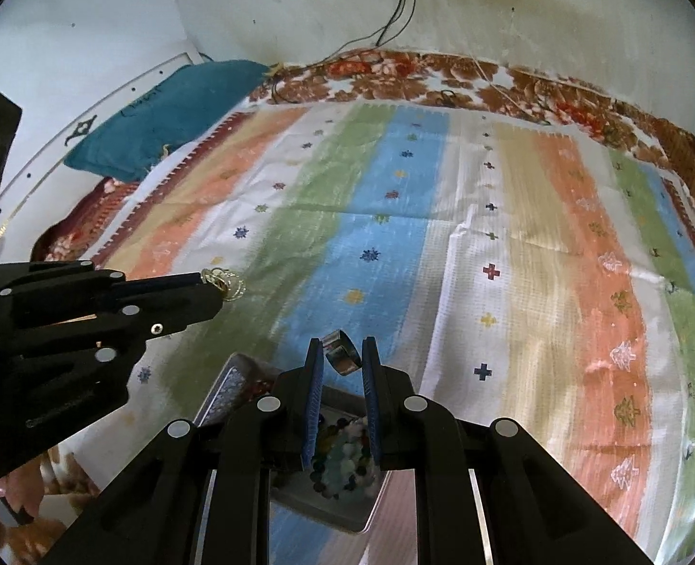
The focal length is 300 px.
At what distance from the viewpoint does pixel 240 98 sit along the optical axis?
756mm

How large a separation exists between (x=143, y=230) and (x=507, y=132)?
2.444 feet

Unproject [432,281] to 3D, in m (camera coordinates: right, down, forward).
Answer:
(0.091, -0.001, 0.306)

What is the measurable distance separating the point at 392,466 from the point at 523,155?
56.1 centimetres

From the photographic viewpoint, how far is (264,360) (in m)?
0.278

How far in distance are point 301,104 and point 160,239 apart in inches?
20.43

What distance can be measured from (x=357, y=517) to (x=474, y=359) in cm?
17.1

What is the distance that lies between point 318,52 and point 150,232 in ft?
2.701

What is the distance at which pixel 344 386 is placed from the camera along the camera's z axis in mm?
255

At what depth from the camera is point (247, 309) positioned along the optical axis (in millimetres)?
314

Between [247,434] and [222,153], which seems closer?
[247,434]

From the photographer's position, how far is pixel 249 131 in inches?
24.58

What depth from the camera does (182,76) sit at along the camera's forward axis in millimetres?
725

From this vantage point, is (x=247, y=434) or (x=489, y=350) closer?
(x=247, y=434)

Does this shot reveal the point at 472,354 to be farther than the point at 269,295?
No

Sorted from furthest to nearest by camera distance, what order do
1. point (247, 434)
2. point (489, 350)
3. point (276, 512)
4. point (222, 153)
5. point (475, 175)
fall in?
point (222, 153) > point (475, 175) > point (489, 350) > point (276, 512) > point (247, 434)

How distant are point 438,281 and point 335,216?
0.552 feet

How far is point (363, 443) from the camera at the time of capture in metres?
0.217

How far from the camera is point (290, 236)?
38.1 centimetres

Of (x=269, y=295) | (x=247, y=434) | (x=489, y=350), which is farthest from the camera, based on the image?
(x=269, y=295)

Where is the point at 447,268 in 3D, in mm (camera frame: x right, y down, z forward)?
(110, -16, 311)

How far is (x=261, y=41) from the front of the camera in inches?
30.95

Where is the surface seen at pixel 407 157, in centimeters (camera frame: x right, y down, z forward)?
(10.1, -21.0, 45.7)
